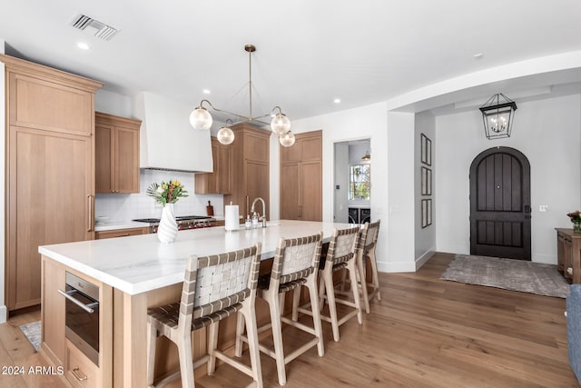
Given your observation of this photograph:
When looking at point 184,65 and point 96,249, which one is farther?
point 184,65

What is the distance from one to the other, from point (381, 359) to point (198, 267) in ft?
5.53

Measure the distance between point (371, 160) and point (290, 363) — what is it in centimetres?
367

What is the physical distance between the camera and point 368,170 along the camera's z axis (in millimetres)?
8969

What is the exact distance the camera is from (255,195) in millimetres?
5953

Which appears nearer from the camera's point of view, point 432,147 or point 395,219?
point 395,219

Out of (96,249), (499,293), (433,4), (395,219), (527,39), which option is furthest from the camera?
(395,219)

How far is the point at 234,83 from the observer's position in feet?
13.4

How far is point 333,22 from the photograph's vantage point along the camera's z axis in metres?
2.67

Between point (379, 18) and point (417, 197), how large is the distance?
3331mm

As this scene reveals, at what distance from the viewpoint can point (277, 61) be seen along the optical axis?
341 centimetres

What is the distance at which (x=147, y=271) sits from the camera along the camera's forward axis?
1.49 metres

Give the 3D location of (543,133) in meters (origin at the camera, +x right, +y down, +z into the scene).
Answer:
(4.52, -1.09, 5.34)

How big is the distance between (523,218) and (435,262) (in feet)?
5.97

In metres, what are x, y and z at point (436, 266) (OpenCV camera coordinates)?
(2.52, 1.25, 5.16)

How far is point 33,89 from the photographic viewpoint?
3160 mm

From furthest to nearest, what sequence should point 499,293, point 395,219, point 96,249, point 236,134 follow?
point 236,134
point 395,219
point 499,293
point 96,249

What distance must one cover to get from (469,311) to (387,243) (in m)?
1.80

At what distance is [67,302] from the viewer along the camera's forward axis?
5.84ft

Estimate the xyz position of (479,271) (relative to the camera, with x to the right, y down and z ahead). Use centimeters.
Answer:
(302, 123, 477)

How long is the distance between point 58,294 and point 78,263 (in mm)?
517

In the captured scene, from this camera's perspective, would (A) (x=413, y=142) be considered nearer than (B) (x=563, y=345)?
No

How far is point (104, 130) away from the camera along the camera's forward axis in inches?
160
